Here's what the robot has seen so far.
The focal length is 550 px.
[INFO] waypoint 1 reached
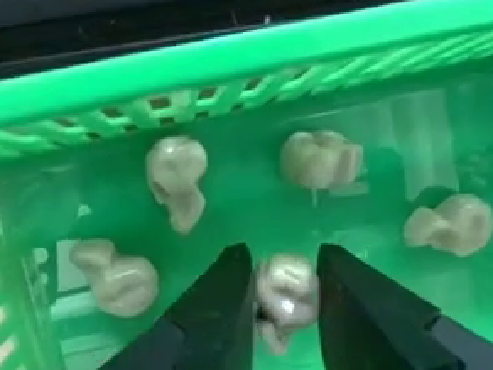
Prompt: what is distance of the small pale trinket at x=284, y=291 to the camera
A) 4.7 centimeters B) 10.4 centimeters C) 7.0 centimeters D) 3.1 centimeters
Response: B)

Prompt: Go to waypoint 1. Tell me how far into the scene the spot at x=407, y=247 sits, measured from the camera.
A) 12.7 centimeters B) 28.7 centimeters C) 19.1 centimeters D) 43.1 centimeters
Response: A)

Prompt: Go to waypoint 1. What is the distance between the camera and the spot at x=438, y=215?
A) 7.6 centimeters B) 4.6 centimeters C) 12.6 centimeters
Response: C)

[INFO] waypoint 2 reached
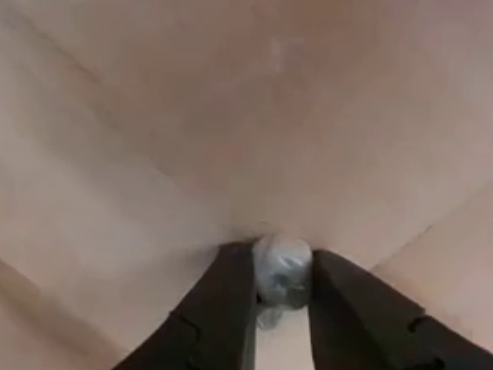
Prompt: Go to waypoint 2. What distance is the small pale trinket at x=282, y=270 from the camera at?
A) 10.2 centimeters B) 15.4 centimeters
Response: A)

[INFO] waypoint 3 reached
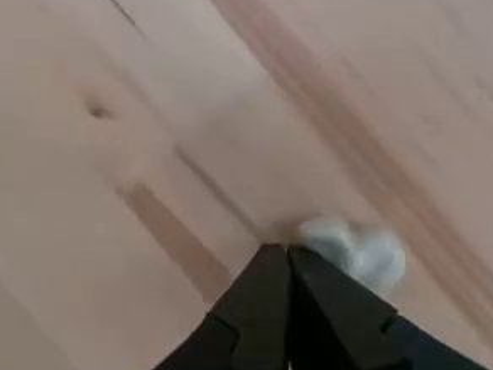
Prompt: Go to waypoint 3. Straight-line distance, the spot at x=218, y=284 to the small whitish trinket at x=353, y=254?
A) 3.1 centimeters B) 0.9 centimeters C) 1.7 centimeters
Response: A)

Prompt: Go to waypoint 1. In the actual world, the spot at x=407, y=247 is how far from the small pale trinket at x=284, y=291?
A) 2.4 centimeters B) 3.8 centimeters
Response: B)

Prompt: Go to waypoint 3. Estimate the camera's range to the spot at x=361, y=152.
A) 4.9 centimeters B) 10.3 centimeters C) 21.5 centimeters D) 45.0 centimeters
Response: B)

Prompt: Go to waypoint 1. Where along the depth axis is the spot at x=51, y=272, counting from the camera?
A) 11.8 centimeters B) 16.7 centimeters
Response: A)

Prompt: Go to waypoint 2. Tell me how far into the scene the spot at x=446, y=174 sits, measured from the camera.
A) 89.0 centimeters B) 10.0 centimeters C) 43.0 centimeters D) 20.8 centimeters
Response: B)

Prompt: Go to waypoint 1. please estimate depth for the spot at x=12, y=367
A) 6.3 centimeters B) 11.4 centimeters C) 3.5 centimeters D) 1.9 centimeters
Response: B)

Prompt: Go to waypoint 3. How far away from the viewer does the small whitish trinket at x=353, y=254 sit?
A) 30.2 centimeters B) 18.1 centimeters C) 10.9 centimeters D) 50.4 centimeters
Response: C)

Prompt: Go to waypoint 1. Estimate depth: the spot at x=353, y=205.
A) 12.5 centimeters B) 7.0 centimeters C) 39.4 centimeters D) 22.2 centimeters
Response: A)

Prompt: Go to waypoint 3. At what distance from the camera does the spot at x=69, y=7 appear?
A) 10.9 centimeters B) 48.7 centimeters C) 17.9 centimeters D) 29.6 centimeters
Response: A)

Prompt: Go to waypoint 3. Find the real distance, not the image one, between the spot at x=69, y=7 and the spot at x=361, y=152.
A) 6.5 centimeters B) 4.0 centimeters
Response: A)

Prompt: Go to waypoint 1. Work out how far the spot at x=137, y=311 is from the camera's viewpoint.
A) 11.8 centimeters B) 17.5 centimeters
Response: A)

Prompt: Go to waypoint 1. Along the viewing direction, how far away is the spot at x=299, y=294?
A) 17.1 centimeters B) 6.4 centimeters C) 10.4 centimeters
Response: C)

